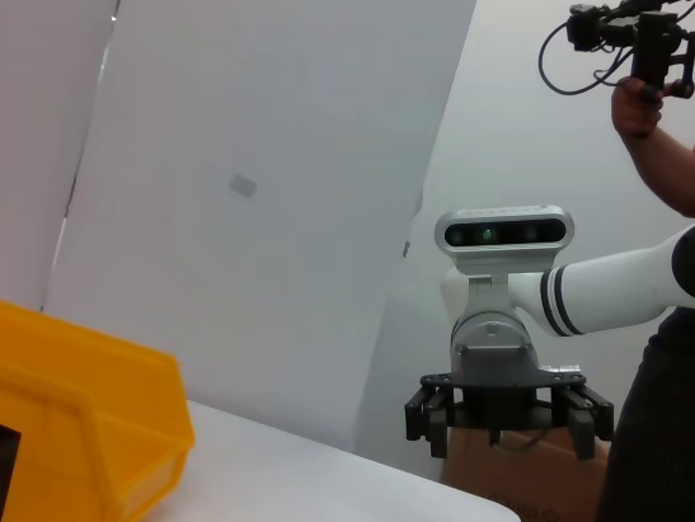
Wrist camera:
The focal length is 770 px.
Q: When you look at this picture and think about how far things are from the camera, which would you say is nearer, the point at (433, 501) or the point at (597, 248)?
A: point at (433, 501)
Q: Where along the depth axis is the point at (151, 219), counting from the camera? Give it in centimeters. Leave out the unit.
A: 90
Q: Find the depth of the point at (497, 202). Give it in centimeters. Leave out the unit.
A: 271
